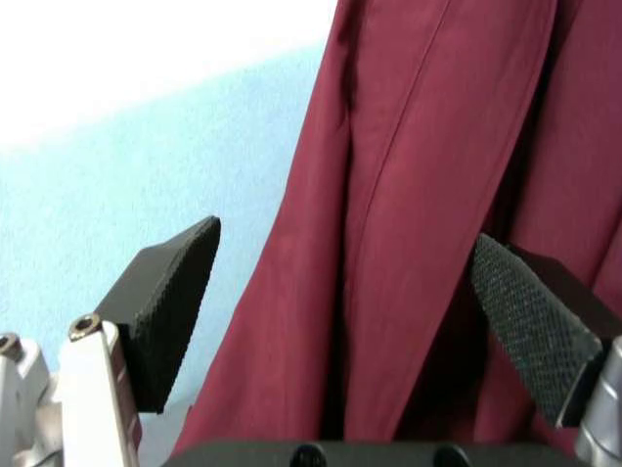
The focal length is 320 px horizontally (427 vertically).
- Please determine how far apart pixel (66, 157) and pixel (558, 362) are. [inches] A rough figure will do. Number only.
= 20
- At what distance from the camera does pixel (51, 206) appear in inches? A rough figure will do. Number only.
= 16
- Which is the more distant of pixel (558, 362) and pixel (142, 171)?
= pixel (142, 171)
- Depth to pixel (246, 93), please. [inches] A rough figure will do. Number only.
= 19
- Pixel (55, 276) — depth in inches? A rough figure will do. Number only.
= 17
